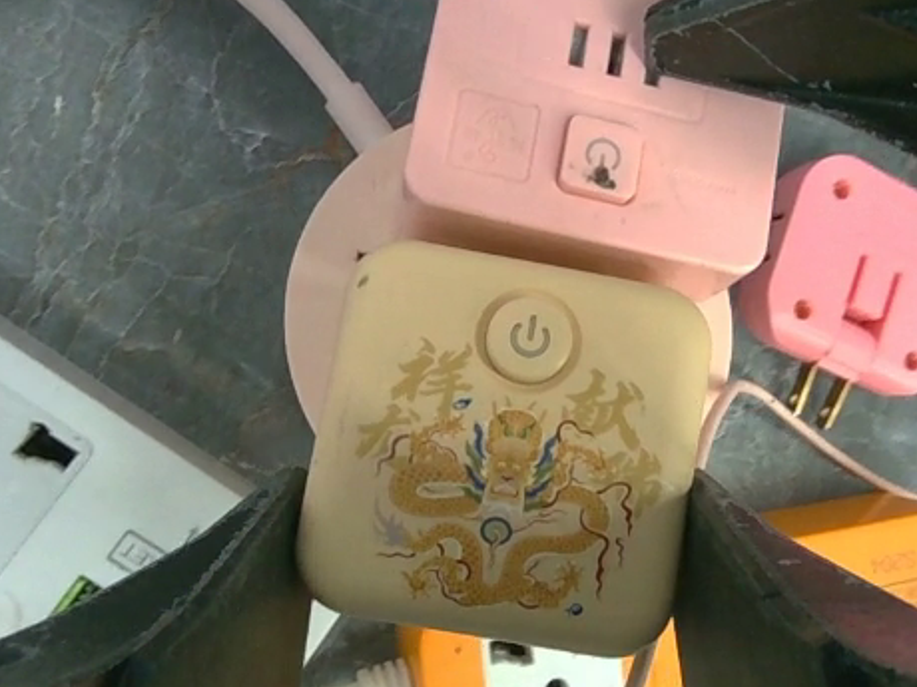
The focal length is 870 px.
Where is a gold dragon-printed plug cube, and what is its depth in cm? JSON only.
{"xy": [505, 427], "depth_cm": 12.4}
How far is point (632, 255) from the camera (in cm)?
13.5
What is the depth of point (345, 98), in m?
0.199
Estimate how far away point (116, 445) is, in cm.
17.2
